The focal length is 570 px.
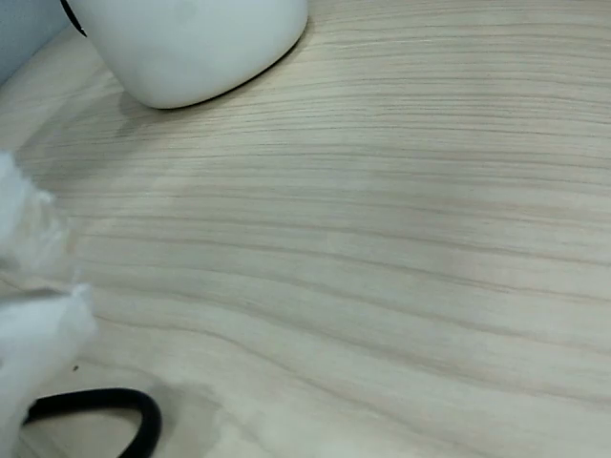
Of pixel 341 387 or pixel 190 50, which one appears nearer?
pixel 341 387

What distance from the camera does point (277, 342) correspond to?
0.10 metres

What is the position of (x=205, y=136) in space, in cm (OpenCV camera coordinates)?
(-3.8, -3.2, 16.7)

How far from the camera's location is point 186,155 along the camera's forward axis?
0.16 metres

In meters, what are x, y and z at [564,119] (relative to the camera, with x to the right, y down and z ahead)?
(0.054, -0.028, 0.118)

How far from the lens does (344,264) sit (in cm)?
11.2

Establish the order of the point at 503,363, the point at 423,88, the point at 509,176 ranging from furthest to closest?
1. the point at 423,88
2. the point at 509,176
3. the point at 503,363

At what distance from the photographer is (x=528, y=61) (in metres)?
0.14

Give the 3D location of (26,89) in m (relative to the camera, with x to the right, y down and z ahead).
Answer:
(-0.214, -0.107, 0.327)

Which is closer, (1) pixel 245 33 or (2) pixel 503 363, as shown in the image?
(2) pixel 503 363

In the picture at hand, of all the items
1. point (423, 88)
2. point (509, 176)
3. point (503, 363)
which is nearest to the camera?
point (503, 363)

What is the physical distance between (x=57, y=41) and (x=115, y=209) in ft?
1.10

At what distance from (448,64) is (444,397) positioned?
0.10 m

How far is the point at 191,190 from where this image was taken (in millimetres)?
150

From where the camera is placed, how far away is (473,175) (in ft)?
0.38

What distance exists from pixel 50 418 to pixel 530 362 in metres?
0.10

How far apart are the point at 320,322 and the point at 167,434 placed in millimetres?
37

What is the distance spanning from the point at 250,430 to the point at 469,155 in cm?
7.4

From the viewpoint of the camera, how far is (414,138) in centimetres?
13.1

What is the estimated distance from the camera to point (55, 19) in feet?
1.39

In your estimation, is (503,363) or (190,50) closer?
(503,363)

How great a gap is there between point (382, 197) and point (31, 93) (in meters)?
0.30

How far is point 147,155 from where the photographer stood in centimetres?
17.4
